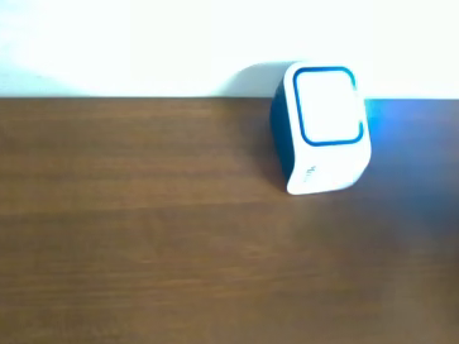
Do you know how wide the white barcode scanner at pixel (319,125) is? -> 11 cm
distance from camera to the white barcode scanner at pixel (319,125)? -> 44 cm
